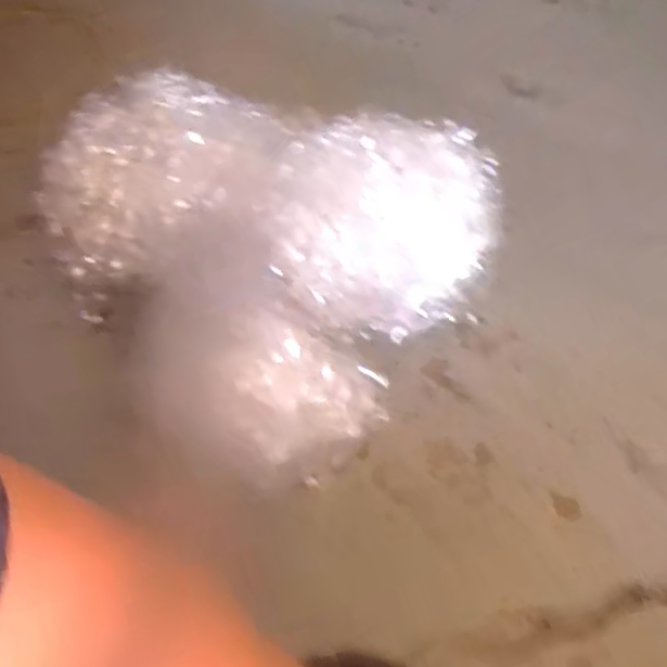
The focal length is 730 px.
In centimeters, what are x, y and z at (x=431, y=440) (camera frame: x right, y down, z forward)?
(11.6, 12.8, 88.0)

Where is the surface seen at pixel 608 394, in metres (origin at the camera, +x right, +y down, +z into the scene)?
(0.347, 0.076, 0.933)

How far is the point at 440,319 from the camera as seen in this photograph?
0.950 meters

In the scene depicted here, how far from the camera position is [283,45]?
5.573 feet

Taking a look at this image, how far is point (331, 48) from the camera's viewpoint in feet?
5.339

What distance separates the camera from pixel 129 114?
36.33 inches

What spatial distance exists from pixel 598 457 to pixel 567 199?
444mm

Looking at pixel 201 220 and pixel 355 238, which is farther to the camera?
pixel 201 220

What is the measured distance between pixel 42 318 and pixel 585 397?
73.7 cm

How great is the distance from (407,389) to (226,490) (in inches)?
10.52

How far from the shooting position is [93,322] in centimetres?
99.4

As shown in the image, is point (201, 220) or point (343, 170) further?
point (201, 220)

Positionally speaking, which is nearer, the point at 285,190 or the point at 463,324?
the point at 285,190

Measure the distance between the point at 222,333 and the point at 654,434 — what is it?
1.756ft

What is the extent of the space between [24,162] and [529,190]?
820 millimetres

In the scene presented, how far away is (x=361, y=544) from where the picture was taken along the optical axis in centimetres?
83.7

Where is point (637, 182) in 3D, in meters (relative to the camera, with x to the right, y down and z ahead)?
(0.477, -0.238, 1.161)

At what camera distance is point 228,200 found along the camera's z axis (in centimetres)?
90.4

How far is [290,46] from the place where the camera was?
5.565 ft

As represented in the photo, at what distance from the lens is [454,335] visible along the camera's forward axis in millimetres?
948

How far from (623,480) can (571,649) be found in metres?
0.208
